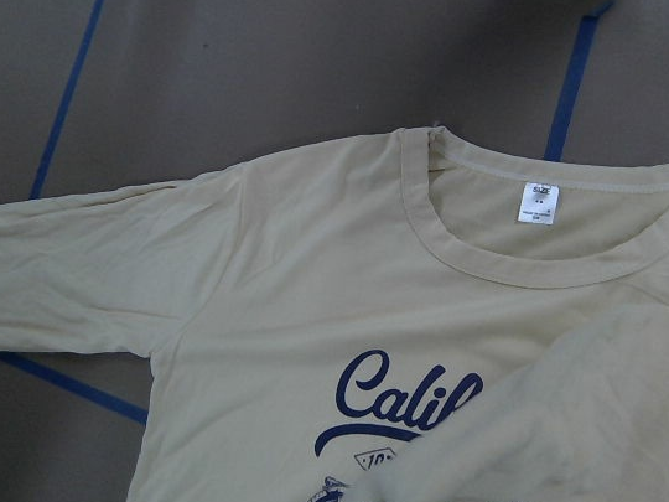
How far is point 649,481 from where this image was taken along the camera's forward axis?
0.315 metres

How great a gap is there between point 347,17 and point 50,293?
1.035 feet

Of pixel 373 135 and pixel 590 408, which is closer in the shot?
pixel 590 408

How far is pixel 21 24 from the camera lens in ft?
1.692

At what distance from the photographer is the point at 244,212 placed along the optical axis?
41.8 centimetres

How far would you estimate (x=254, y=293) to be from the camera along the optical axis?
1.335ft

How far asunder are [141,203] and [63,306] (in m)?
0.103

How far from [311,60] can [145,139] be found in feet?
0.485

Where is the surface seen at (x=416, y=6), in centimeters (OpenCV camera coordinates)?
(5.8, -17.2, 39.6)

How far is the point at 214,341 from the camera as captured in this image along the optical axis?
41.1cm

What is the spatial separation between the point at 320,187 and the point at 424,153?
7.7 centimetres

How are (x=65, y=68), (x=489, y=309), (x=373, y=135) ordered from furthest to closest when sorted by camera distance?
(x=65, y=68)
(x=373, y=135)
(x=489, y=309)

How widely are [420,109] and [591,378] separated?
0.656ft

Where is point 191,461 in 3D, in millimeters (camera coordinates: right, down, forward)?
(-99, 146, 404)

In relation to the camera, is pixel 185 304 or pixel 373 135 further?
pixel 185 304

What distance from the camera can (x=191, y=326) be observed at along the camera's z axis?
0.419 metres

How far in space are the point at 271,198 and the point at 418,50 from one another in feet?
0.480

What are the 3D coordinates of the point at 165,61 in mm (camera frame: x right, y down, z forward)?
(-136, -153, 459)

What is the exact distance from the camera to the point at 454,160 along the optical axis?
374 millimetres

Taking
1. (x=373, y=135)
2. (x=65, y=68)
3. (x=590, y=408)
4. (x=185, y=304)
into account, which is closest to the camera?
(x=590, y=408)

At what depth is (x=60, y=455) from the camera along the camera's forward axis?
0.442 m

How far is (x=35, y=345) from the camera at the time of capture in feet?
1.507
